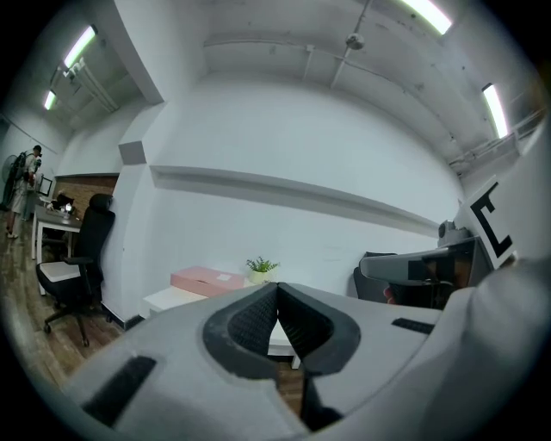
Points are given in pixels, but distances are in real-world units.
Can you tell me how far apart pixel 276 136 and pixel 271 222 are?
2.283ft

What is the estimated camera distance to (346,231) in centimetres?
101.7

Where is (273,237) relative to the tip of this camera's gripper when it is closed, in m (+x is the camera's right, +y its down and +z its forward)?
(-0.019, 0.083, 0.848)

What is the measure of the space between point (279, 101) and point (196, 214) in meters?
1.338

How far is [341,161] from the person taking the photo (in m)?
0.954

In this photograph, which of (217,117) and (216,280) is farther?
(217,117)

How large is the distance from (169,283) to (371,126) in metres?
2.589

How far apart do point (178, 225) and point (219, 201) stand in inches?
15.71

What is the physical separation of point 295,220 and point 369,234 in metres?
0.721

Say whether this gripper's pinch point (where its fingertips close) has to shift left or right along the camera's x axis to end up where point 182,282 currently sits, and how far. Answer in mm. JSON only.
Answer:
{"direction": "left", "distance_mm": 418}

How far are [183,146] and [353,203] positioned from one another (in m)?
1.548

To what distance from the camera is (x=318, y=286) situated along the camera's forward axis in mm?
921

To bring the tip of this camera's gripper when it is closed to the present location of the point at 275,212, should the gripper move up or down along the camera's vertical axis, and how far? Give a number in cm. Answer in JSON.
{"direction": "up", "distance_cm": 10.5}

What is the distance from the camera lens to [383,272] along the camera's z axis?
0.093 meters

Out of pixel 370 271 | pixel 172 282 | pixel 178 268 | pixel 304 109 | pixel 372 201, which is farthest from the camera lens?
pixel 304 109

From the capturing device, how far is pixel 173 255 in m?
0.862

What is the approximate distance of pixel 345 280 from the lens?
94.5cm

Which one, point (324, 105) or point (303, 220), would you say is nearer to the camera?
point (303, 220)

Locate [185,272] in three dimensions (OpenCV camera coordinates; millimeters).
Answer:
(-432, 260, 531)

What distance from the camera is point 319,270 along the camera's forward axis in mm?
944

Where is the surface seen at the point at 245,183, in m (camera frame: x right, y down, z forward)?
(-0.234, -0.284, 1.014)

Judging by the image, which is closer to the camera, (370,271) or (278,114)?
(370,271)

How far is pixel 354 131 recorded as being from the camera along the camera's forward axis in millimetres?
1056

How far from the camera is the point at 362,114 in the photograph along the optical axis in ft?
3.792

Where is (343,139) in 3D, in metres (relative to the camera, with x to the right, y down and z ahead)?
(0.628, -0.730, 1.009)

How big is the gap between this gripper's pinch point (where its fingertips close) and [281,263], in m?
0.866

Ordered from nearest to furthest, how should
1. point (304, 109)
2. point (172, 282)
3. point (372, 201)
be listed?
point (172, 282) < point (372, 201) < point (304, 109)
